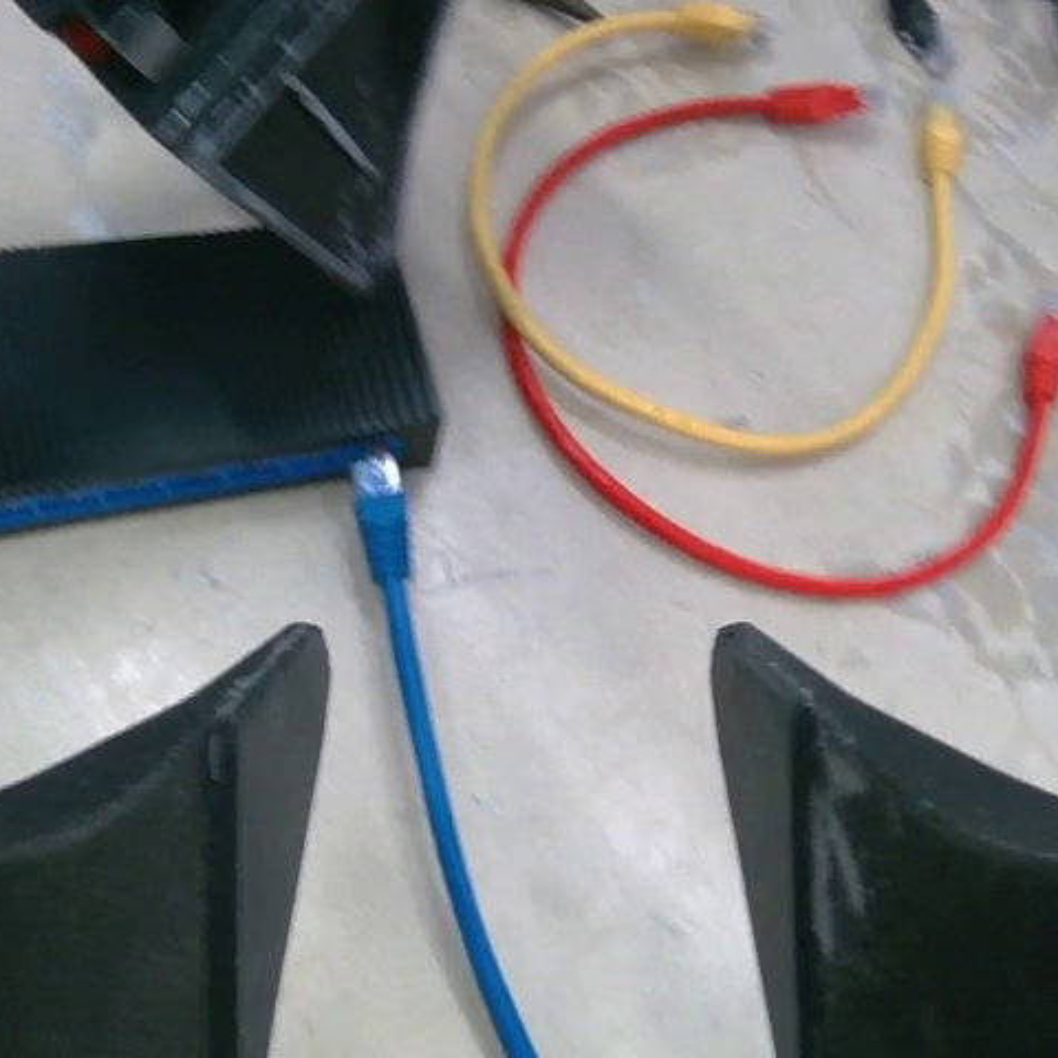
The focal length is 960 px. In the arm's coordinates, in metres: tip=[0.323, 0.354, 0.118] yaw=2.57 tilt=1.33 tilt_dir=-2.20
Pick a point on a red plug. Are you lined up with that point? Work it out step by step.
Red plug: at (821, 100)
Going straight down, the gripper lands at: (444, 831)
Error right in the image ≈ 0.120 m
Error up in the image ≈ 0.255 m
Image right, in the arm's axes = (cos(yaw), sin(yaw)) = (cos(2.57), sin(2.57)) = (-0.841, 0.541)
Image up, in the arm's axes = (-sin(yaw), cos(yaw)) = (-0.541, -0.841)
Move = error right · image right + error up · image up = 0.120 · (-0.841, 0.541) + 0.255 · (-0.541, -0.841) = (-0.239, -0.150) m
Target = tip + move = (0.323, 0.354) + (-0.239, -0.150) = (0.084, 0.204) m
Distance to move = √((-0.239)² + (-0.150)²) = 0.282 m
Lined up (within 0.02 m)? 0.282 ≥ 0.02, so no
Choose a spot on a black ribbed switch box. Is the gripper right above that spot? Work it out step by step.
Black ribbed switch box: at (56, 384)
Going straight down, the gripper lands at: (444, 831)
Error right in the image ≈ -0.100 m
Error up in the image ≈ 0.093 m
Image right, in the arm's axes = (cos(yaw), sin(yaw)) = (cos(2.57), sin(2.57)) = (-0.841, 0.541)
Image up, in the arm's axes = (-sin(yaw), cos(yaw)) = (-0.541, -0.841)
Move = error right · image right + error up · image up = -0.100 · (-0.841, 0.541) + 0.093 · (-0.541, -0.841) = (0.034, -0.132) m
Target = tip + move = (0.323, 0.354) + (0.034, -0.132) = (0.357, 0.222) m
Distance to move = √(0.034² + (-0.132)²) = 0.136 m
Lined up (within 0.02 m)? 0.136 ≥ 0.02, so no
